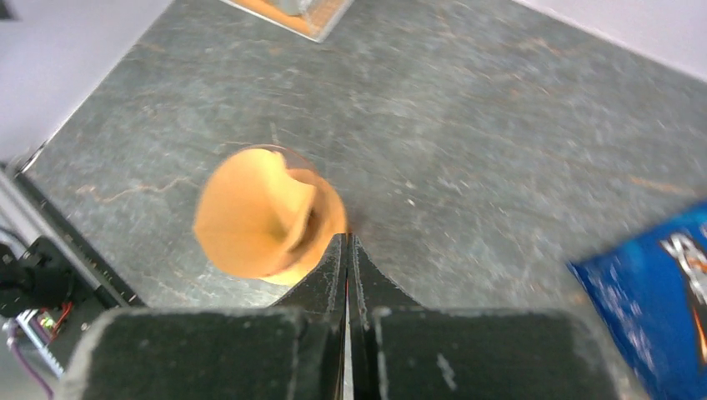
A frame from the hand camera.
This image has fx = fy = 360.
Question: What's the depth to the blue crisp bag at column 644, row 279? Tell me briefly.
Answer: Maybe 38.1cm.

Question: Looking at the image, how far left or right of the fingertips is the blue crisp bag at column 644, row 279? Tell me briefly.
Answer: Looks like 31.5cm right.

